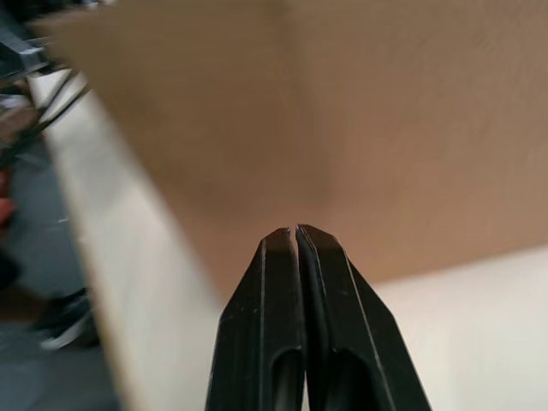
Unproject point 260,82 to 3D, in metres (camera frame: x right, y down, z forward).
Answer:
(-0.002, -0.028, 0.078)

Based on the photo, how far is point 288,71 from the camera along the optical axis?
0.251 feet

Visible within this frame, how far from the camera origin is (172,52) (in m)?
0.071

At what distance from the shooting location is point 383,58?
0.254 feet

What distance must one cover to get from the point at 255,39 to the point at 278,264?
0.047 m

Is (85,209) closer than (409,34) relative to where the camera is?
No

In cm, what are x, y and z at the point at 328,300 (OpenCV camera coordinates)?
(1.1, 1.8, 6.3)

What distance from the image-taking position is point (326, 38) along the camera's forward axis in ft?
0.236

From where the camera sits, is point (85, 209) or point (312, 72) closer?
point (312, 72)

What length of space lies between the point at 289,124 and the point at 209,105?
0.021 metres

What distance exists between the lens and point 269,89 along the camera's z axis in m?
0.079

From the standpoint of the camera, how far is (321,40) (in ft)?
0.237

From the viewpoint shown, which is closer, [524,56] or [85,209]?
[524,56]

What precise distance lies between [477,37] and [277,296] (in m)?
0.074

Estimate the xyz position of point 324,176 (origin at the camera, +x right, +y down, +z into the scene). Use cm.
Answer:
(1.6, -0.8, 9.8)

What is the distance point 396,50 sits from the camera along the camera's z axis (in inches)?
3.03

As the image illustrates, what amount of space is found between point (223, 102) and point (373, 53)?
0.118 feet

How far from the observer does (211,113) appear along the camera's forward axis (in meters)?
0.082

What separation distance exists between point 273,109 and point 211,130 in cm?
1.6

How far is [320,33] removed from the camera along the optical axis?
71 mm
